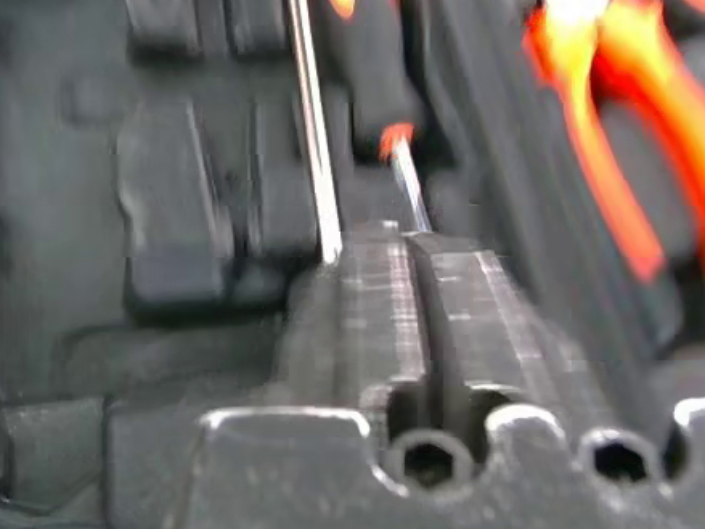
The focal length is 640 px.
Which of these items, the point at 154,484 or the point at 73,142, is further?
the point at 73,142

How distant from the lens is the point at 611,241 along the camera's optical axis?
0.478ft

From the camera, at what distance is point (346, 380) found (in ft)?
0.216

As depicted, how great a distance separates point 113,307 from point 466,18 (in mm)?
114

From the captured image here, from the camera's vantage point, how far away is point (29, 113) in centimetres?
15.5

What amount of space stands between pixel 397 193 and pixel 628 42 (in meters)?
0.086

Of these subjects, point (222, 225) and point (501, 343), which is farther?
point (222, 225)

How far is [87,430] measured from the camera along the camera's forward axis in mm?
120

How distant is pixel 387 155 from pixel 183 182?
4.9cm

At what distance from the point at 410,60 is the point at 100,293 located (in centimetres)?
9.7

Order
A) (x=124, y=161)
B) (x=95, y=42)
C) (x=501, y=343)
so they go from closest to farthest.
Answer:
(x=501, y=343)
(x=124, y=161)
(x=95, y=42)

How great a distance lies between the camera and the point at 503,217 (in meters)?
0.144

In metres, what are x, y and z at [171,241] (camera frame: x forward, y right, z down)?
(0.133, -0.038, -0.005)

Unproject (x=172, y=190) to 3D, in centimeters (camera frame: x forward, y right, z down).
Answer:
(13.7, -3.9, -1.6)

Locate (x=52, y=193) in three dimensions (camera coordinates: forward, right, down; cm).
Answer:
(14.8, -7.0, -1.7)

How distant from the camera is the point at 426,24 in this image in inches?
6.67

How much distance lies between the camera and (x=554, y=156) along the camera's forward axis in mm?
151

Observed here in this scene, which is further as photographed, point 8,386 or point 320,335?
point 8,386

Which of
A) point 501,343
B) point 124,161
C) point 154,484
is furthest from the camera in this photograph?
point 124,161

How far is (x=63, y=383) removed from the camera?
0.429 ft

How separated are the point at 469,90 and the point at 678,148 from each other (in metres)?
0.060

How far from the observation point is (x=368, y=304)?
0.074 m

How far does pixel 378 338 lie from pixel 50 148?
11.7cm
